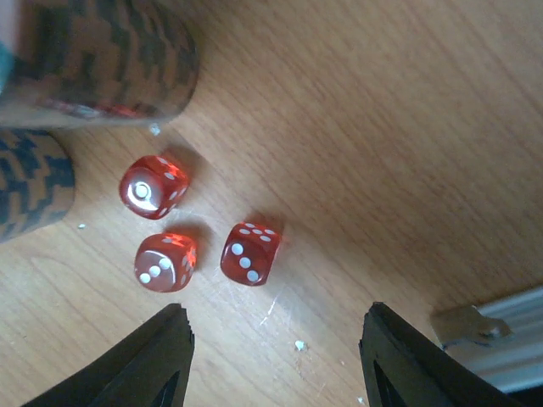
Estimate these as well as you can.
viewer distance to the table at pixel [407, 127] (cm): 10.0
the silver case at pixel [509, 335] depth (cm): 8.9
camera range to the chip stacks at pixel [103, 59] (cm): 6.2
the point at [196, 314] depth value (cm): 12.7
the point at [260, 269] depth from viewpoint (cm): 10.1
the point at [141, 270] depth (cm): 10.9
the point at [167, 344] z-depth (cm): 7.3
